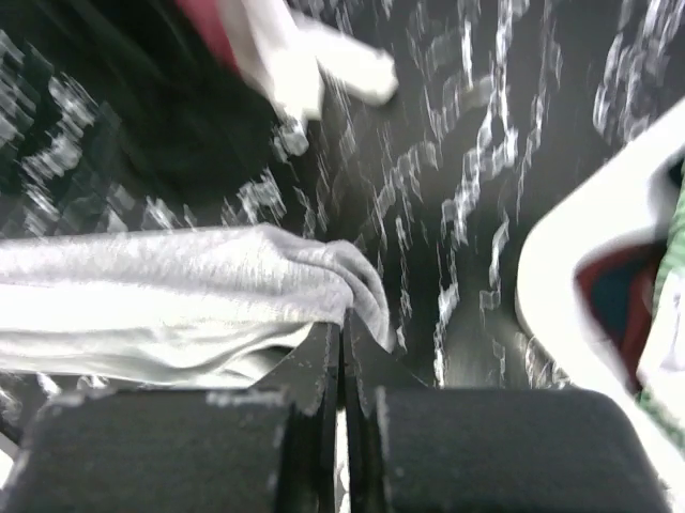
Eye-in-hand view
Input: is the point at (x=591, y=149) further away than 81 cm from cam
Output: no
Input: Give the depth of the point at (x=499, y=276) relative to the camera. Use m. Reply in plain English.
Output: Along the camera's viewing axis, the point at (x=499, y=276) is 0.381 m out.
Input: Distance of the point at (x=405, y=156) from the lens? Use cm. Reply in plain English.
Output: The depth of the point at (x=405, y=156) is 41.2 cm.
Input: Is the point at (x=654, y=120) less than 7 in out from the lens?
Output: no
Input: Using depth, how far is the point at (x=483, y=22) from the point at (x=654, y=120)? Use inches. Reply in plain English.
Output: The point at (x=483, y=22) and the point at (x=654, y=120) are 7.3 in apart.
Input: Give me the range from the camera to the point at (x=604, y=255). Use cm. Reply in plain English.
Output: Measured from the camera, the point at (x=604, y=255) is 33.2 cm away.
